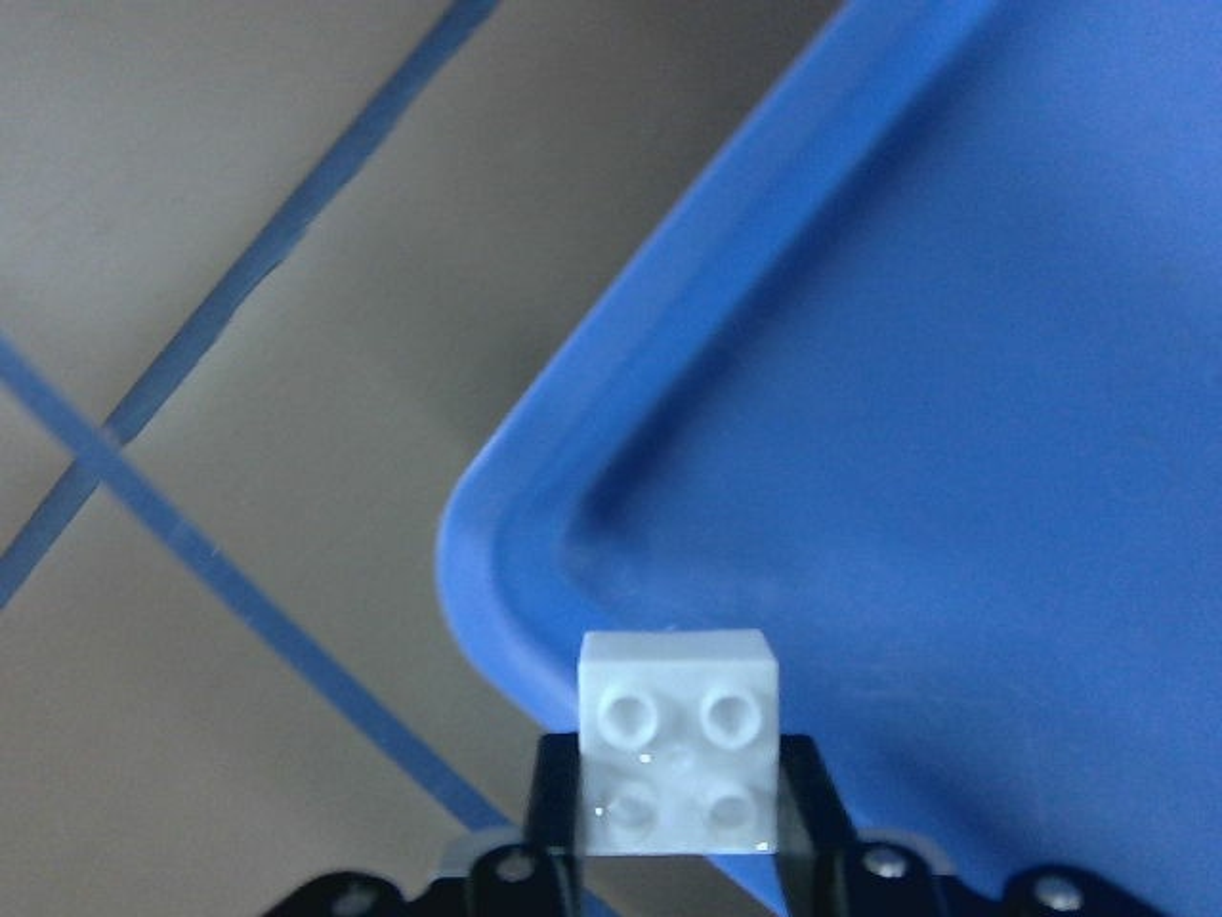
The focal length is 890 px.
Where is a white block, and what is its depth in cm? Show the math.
Pixel: (680, 726)
Opposite edges: (677, 633), (680, 853)
Size in the image = sqrt((680 - 677)**2 + (853 - 633)**2) = 220 px
True size ~ 3.5 cm
Distance = focal length * true size / size in the image = 890 * 3.5 / 220 = 14.2 cm
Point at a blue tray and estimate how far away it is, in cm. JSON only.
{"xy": [884, 415], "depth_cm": 22.7}
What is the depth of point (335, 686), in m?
0.248
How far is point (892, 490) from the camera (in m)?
0.228
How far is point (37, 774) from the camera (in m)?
0.261
